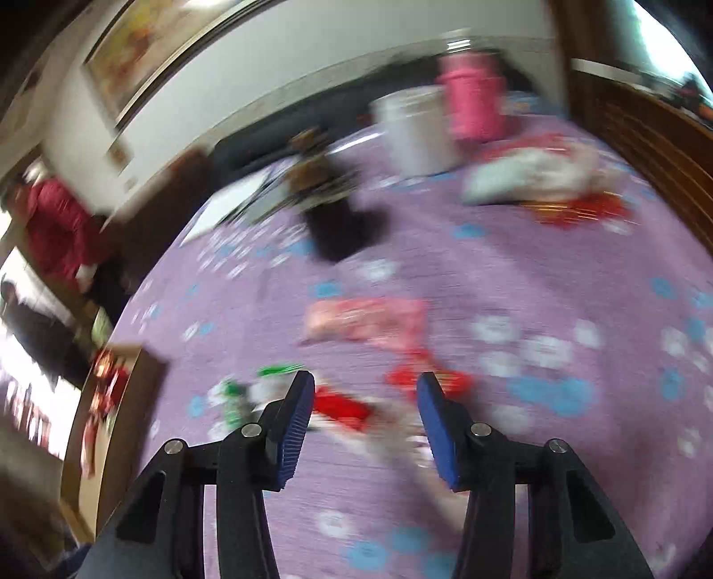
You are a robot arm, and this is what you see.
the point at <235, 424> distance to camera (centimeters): 16.2
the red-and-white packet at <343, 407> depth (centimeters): 15.0
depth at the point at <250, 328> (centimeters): 23.7
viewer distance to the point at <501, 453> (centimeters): 6.2
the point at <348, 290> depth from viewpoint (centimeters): 22.3
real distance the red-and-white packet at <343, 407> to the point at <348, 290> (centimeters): 10.2
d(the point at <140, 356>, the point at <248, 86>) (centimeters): 169.1
